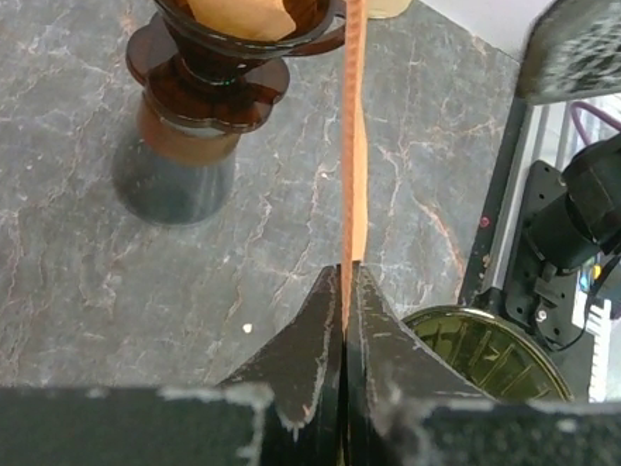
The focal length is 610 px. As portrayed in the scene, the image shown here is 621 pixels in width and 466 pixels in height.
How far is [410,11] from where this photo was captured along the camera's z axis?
68.7cm

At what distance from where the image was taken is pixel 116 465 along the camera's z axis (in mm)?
32

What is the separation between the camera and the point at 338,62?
60.5cm

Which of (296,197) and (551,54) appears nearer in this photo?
(551,54)

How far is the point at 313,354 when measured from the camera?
0.09 m

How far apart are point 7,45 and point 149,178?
16.4 centimetres

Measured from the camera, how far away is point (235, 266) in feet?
1.53

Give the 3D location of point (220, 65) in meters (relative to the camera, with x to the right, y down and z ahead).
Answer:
(-0.050, -0.094, 0.339)

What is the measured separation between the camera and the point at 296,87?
0.57 m

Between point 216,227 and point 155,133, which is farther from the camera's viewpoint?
point 216,227

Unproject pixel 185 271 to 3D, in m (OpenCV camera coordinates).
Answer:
(-0.090, 0.027, 0.451)

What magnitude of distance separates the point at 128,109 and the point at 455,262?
0.31m

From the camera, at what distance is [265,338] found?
1.472 ft

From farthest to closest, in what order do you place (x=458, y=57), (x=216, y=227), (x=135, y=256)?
1. (x=458, y=57)
2. (x=216, y=227)
3. (x=135, y=256)

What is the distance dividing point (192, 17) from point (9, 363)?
242 mm

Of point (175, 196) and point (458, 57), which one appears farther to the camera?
point (458, 57)

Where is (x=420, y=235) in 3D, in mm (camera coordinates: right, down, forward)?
(98, 2, 539)

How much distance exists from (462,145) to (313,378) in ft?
1.85

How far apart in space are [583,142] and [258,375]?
2.276 feet

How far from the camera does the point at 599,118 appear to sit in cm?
71.9

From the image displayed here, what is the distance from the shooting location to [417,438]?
33 mm

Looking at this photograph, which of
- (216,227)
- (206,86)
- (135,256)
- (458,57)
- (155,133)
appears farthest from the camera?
(458,57)

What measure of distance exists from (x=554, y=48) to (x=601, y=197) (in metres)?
0.43
